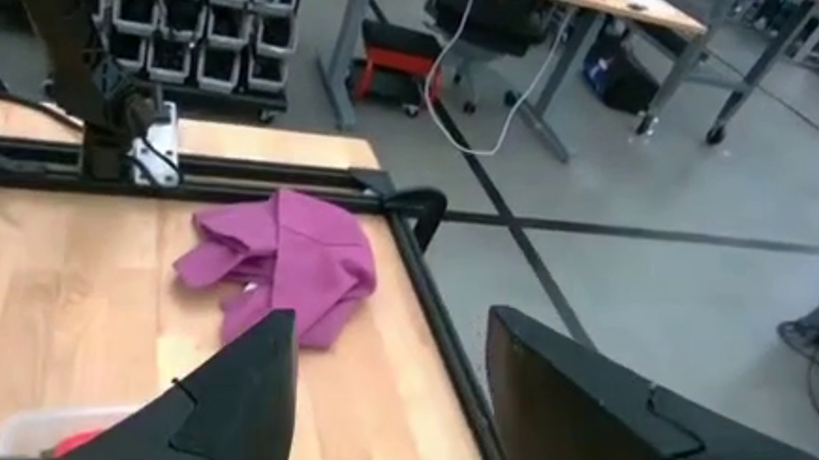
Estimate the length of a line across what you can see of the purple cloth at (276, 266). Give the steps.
True size: about 21.4 cm
Endpoints: (179, 259), (374, 275)
Size in pixels = sqrt((374 - 179)^2 + (275 - 259)^2) = 196 px
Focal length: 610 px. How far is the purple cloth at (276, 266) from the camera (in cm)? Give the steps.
Distance = focal length * true size / size in pixels = 610 * 21.4 / 196 = 66.6 cm
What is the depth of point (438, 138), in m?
2.89
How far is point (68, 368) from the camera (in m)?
0.54
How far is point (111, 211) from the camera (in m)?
0.70
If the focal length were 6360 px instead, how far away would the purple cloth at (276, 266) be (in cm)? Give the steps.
Distance = focal length * true size / size in pixels = 6360 * 21.4 / 196 = 694.4 cm
